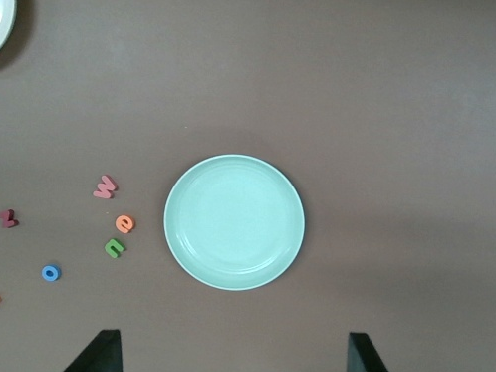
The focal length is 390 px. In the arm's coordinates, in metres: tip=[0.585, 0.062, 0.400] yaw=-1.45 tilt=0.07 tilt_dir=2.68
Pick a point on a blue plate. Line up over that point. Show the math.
Blue plate: pixel (233, 216)
Where the gripper would land: (263, 195)
Gap right in the image ~ -0.044 m
Gap up in the image ~ -0.033 m
Image right, in the arm's axes = (cos(yaw), sin(yaw)) = (cos(-1.45), sin(-1.45)) = (0.121, -0.993)
Image up, in the arm's axes = (-sin(yaw), cos(yaw)) = (0.993, 0.121)
Move = gap right * image right + gap up * image up = -0.044 * (0.121, -0.993) + (-0.033) * (0.993, 0.121) = (-0.038, 0.040) m
New position = tip + move = (0.585, 0.062) + (-0.038, 0.040) = (0.547, 0.102) m
Distance to move = sqrt((-0.038)**2 + 0.040**2) = 0.055 m
Lined up before moving (within 0.02 m)? 0.055 >= 0.02, so no
